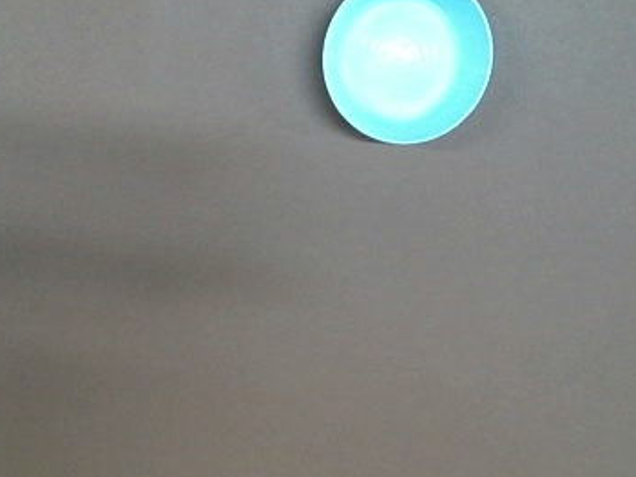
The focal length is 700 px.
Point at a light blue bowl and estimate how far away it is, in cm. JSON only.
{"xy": [408, 35], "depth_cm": 52.2}
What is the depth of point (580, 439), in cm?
61.0
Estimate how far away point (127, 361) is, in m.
0.600
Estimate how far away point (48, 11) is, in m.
0.527
